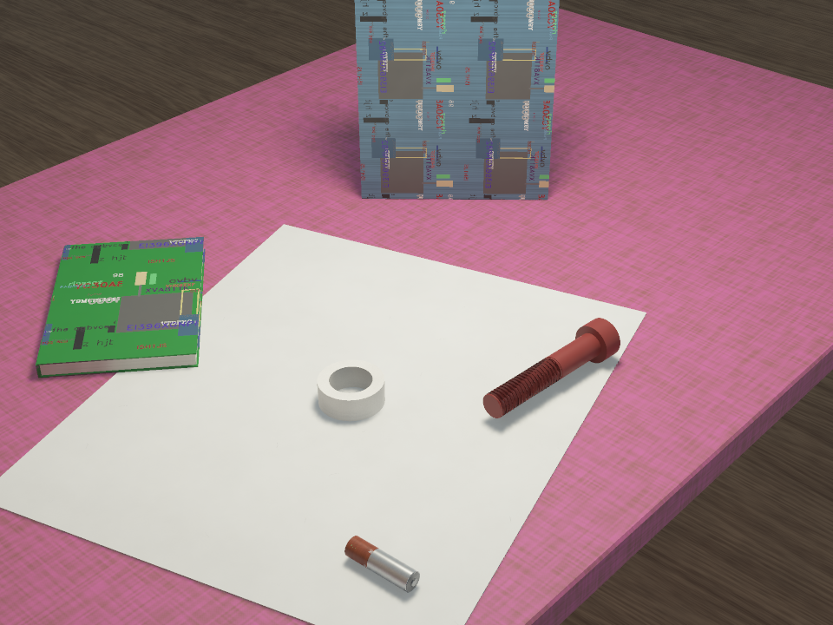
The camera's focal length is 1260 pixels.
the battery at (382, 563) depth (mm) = 776
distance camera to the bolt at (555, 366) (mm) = 927
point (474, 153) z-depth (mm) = 1160
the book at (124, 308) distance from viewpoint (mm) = 1012
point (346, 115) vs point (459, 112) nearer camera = point (459, 112)
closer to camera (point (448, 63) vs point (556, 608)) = point (556, 608)
